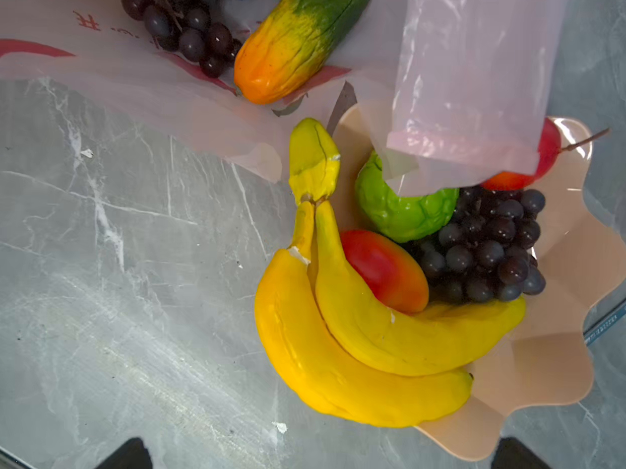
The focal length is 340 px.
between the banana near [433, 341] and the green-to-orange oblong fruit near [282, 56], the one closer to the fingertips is the banana.
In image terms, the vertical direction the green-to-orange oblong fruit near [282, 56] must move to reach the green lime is down.
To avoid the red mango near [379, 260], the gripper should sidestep left.
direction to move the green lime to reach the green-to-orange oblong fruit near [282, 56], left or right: left
